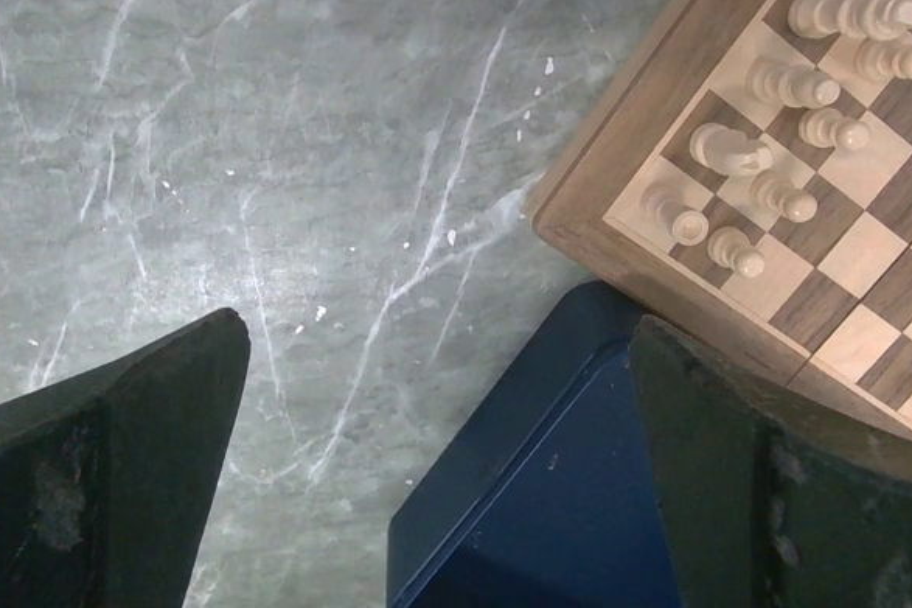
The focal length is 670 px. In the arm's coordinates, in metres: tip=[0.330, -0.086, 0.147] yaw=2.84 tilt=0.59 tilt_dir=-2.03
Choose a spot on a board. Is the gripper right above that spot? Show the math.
Board: at (898, 280)
Spot straight below the gripper: (417, 179)
Gap right in the picture: about 0.209 m
Gap up in the picture: about -0.042 m
Picture right, in the arm's axes = (cos(yaw), sin(yaw)) = (cos(2.84), sin(2.84)) = (-0.955, 0.297)
Picture up, in the arm's axes = (-sin(yaw), cos(yaw)) = (-0.297, -0.955)
Move = gap right * picture right + gap up * picture up = 0.209 * (-0.955, 0.297) + (-0.042) * (-0.297, -0.955) = (-0.187, 0.102) m
Goal = tip + move = (0.330, -0.086) + (-0.187, 0.102) = (0.143, 0.016) m
Length of the move = sqrt((-0.187)^2 + 0.102^2) = 0.213 m
Lined up (within 0.02 m)? 0.213 >= 0.02, so no
